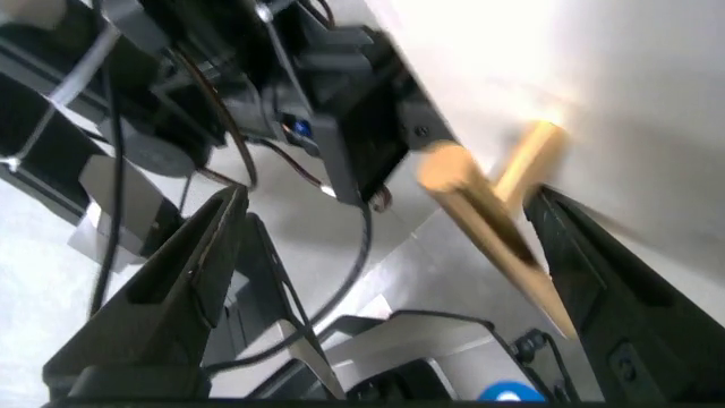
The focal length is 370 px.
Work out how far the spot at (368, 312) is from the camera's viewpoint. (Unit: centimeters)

I'd estimate 92.2 centimeters.

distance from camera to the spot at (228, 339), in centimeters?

It's roughly 59.5 centimeters from the lens.

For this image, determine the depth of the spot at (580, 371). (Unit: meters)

About 0.618 meters from the camera.

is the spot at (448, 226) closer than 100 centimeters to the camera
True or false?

True.

